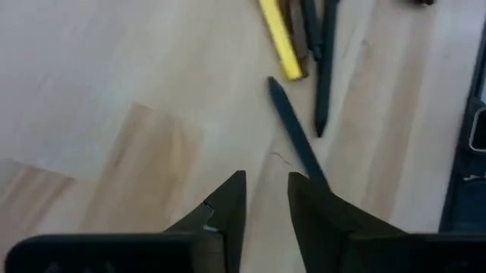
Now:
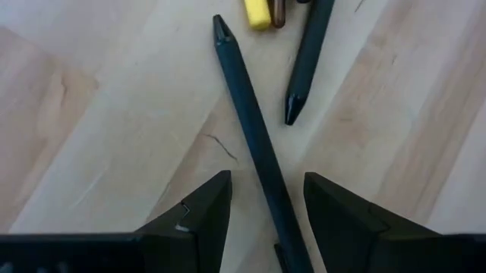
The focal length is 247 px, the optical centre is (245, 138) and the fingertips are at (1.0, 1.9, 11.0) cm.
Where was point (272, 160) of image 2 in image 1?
[313, 161]
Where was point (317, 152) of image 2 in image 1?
[335, 150]
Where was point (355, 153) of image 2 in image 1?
[355, 147]
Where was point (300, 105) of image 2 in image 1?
[324, 124]
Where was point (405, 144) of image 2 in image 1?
[380, 136]
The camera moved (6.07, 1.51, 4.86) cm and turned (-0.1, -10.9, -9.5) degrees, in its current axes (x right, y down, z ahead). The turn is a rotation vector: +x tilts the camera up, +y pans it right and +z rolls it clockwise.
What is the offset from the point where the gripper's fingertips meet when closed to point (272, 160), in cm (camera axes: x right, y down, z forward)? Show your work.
Match in image 1: (313, 161)
Lens distortion: small
Without the rotation = (313, 161) rotated by (0.1, 10.9, 9.5) degrees = (362, 178)
Parallax in x = 362 - 272 = 90 px
Pixels from centre = 362 - 245 = 117 px
Depth = (focal length · move right - pixels from centre · move ahead) / parallax = (247 · 6.07 - 117 · 4.86) / 90 = (1499.29 - 568.62) / 90 = 930.67 / 90 = 10.3 cm
Right of the camera = (x - centre x) · depth / focal length = (272 - 245) · 10.3 / 247 = 1.1 cm
Down from the camera = (y - centre y) · depth / focal length = (160 - 138) · 10.3 / 247 = 0.9 cm
From the fingertips = (right, down, depth) - fingertips = (1.1, 0.9, 10.3) - (1.0, 1.9, 11.0) = (0.1, -1.0, -0.7) cm
Between the fingers? maybe
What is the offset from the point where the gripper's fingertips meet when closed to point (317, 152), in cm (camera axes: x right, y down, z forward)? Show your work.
Match in image 1: (335, 150)
Lens distortion: small
Without the rotation = (335, 150) rotated by (0.1, 10.9, 9.5) degrees = (389, 171)
Parallax in x = 389 - 317 = 72 px
Pixels from centre = 389 - 245 = 144 px
Depth = (focal length · move right - pixels from centre · move ahead) / parallax = (247 · 6.07 - 144 · 4.86) / 72 = (1499.29 - 699.84) / 72 = 799.45 / 72 = 11.1 cm
Right of the camera = (x - centre x) · depth / focal length = (317 - 245) · 11.1 / 247 = 3.2 cm
Down from the camera = (y - centre y) · depth / focal length = (152 - 138) · 11.1 / 247 = 0.6 cm
From the fingertips = (right, down, depth) - fingertips = (3.2, 0.6, 11.1) - (1.0, 1.9, 11.0) = (2.2, -1.3, 0.1) cm
Between the fingers? maybe
